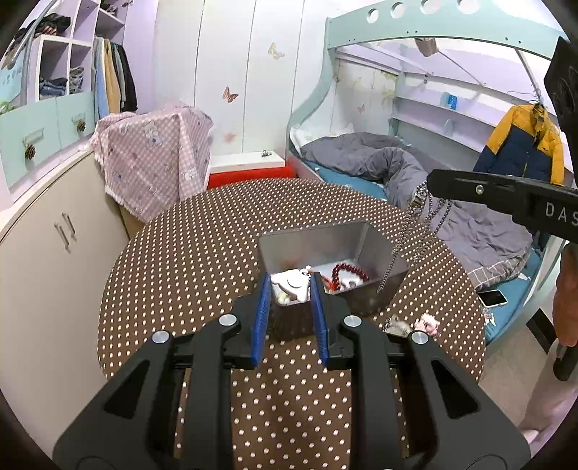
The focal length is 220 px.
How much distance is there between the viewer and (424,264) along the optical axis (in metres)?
0.309

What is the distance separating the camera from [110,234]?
33.43 inches

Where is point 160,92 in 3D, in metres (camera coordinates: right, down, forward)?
(-0.942, -0.964, 1.218)

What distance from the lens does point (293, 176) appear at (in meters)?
1.644

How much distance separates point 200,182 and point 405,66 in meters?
2.163

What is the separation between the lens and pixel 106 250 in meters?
0.789

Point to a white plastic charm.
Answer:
(293, 286)

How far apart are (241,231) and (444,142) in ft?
6.235

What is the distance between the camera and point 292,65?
1453 mm

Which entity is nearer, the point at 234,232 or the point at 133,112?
the point at 234,232

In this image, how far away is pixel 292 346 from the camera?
19.7 centimetres

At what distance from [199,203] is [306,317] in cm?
32.0

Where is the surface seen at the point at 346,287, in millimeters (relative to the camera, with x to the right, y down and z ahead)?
(70, 78, 262)

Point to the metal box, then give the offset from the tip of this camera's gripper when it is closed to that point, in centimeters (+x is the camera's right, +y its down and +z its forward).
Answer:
(365,239), offset (10.0, -1.5, 15.3)

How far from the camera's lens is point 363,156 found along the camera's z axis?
1.347 metres

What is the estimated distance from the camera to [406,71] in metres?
1.596

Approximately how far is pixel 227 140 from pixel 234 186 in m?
1.347

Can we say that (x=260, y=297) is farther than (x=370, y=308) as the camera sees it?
No

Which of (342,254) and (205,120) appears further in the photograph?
(205,120)
